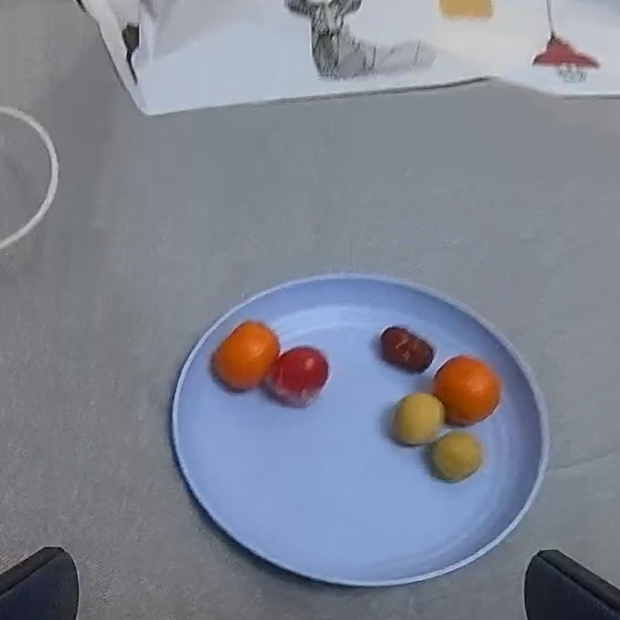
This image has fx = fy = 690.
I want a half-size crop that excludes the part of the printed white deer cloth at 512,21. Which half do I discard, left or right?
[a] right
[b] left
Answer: [a]
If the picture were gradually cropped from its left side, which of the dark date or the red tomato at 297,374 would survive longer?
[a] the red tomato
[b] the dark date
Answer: [b]
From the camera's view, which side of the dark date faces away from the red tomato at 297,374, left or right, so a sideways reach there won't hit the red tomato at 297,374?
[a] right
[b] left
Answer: [a]
